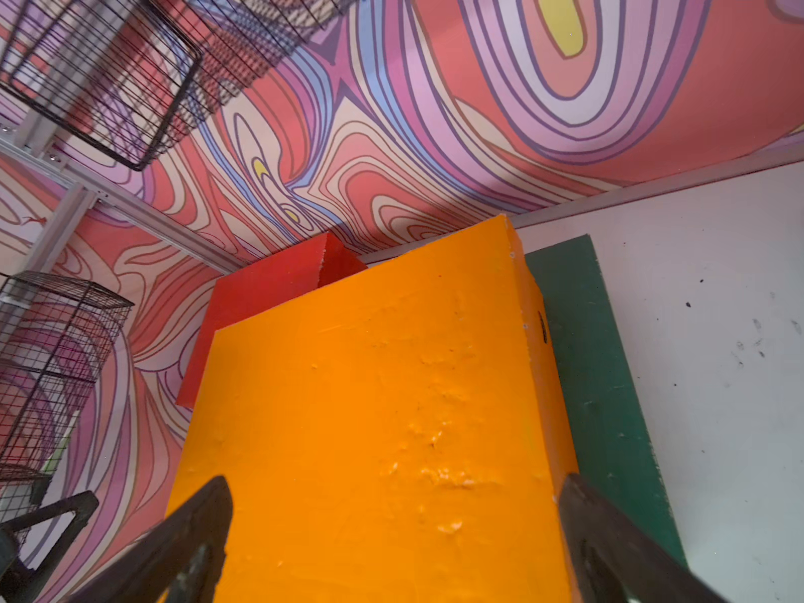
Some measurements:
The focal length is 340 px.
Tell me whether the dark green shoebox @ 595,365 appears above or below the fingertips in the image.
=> The dark green shoebox @ 595,365 appears above the fingertips in the image.
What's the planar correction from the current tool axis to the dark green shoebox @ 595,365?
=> It's 15.4 cm right and 7.4 cm down.
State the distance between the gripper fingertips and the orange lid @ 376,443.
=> It measures 12.2 cm.
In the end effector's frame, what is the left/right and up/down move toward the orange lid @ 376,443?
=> Go 1.5 cm left and 8.1 cm down.
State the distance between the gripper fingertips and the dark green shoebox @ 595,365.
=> It measures 23.2 cm.
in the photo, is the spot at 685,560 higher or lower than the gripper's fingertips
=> The spot at 685,560 is lower in the photo.
